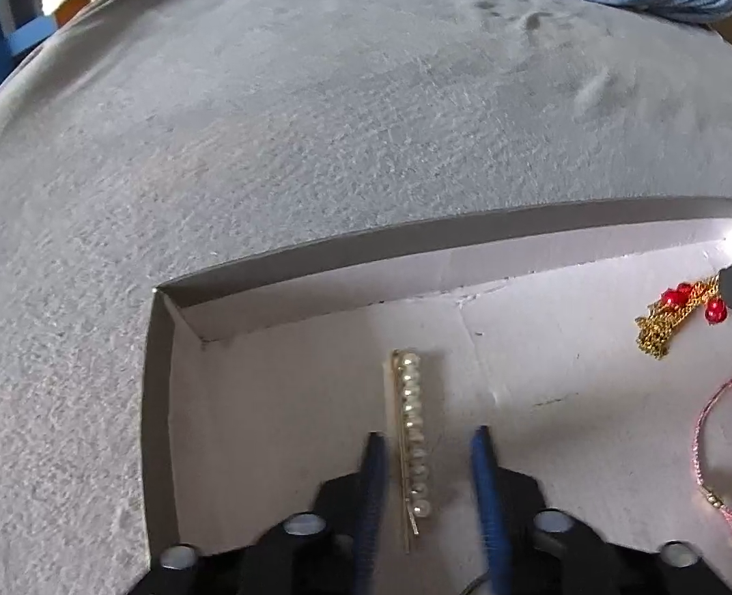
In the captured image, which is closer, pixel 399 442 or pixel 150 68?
pixel 399 442

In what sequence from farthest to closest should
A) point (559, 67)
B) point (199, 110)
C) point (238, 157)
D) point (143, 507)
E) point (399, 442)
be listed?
point (559, 67), point (199, 110), point (238, 157), point (399, 442), point (143, 507)

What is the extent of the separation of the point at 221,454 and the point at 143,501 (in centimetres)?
4.1

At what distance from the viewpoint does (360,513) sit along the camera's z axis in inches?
3.17

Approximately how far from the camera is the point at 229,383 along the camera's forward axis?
0.462ft

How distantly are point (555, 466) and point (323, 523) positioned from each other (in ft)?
0.281

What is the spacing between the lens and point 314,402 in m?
0.137

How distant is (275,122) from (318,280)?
14.7cm

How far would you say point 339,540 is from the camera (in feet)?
0.236

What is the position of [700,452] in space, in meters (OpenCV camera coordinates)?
(0.127, 0.058, 0.116)

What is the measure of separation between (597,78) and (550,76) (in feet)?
0.193

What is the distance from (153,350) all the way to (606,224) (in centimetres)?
17.1

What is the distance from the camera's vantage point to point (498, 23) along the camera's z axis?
1.171ft

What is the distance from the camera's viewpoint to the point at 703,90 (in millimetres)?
336

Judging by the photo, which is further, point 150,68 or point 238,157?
point 150,68

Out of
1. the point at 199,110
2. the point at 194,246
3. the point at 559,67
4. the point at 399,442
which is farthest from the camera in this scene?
the point at 559,67

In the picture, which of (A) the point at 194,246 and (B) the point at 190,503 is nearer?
(B) the point at 190,503

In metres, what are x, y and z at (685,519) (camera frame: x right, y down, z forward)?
(0.113, 0.079, 0.103)

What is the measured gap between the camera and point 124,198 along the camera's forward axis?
20.6 cm

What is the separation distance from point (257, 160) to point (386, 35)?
0.204 meters

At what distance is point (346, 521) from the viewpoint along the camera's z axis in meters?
0.077

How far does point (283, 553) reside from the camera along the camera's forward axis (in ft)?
0.214

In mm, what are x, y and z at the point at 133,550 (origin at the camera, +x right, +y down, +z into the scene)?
(-84, 81, 109)
